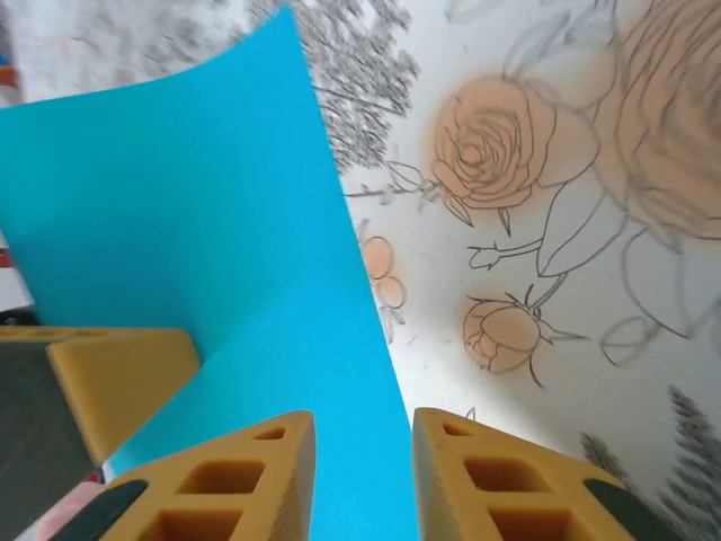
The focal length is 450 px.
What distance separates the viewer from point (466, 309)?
0.101 metres

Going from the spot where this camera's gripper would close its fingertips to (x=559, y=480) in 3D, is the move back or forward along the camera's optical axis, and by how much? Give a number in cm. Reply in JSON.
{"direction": "back", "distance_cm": 3.0}

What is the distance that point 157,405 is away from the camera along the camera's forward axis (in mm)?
135

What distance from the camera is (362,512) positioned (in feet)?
0.429

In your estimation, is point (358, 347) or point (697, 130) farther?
point (358, 347)

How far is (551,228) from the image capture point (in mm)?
83

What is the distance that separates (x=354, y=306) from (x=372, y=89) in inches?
2.20

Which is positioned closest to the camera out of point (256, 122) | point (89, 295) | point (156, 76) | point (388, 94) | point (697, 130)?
point (697, 130)

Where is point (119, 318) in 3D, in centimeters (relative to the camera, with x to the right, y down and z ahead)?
(-8.7, 1.7, 15.8)

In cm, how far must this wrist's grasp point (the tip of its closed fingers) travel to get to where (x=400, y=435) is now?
3.0

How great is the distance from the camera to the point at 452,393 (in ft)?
0.357

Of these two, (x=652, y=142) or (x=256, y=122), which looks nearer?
(x=652, y=142)

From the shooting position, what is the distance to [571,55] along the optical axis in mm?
75

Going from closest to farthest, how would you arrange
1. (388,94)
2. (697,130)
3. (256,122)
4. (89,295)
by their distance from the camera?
(697,130), (388,94), (256,122), (89,295)

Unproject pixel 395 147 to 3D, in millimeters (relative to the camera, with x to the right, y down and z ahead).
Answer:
(8, -30, 107)

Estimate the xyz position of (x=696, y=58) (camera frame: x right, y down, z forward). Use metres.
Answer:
(0.048, -0.030, 0.063)

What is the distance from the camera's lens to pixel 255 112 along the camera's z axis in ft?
0.425

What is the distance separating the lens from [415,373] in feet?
0.383

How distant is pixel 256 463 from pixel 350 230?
6.8 cm

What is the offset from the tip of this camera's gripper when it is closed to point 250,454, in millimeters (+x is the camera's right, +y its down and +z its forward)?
(-19, -4, -21)

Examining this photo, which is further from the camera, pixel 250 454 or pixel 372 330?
pixel 372 330

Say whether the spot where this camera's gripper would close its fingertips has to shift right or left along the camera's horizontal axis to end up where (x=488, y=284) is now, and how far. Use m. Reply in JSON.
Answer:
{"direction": "right", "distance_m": 0.027}

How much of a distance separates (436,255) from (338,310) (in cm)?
3.4

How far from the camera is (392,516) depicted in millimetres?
125

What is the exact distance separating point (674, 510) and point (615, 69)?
7.5cm

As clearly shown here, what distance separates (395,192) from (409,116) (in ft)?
0.059

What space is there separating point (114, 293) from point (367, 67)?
0.380 feet
